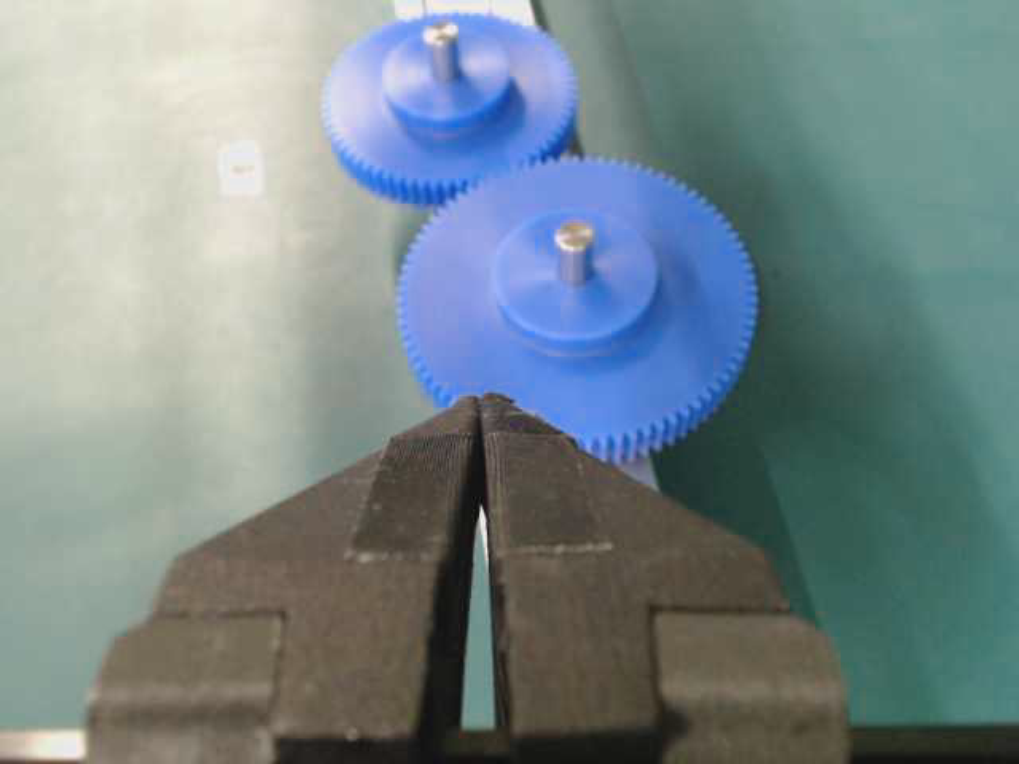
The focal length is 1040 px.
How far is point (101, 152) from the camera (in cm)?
47.0
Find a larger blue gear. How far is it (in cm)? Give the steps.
Location: (628, 357)
Opposite edges: (411, 246), (748, 353)
Size in the image = sqrt((748 - 411)**2 + (353 - 246)**2) = 354 px
Real size ~ 11.9 cm
Depth = focal length * real size / size in the image = 1040 * 11.9 / 354 = 35.0 cm
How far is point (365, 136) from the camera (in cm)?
38.9
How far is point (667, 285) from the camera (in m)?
0.34
